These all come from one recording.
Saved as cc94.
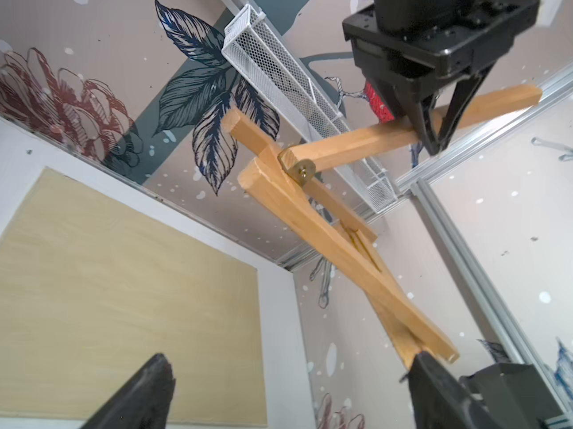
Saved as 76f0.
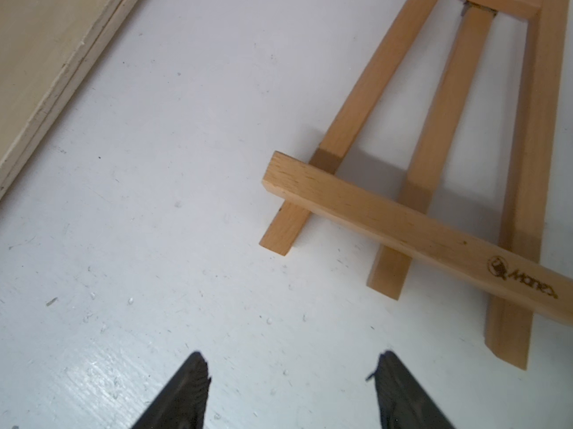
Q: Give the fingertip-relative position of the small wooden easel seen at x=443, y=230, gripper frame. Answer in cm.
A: right: 8.1 cm, up: 0.1 cm and forward: 7.5 cm
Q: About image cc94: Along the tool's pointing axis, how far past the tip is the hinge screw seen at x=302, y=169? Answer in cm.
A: 12.6 cm
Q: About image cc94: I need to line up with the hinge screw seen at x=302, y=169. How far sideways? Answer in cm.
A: right: 0.6 cm
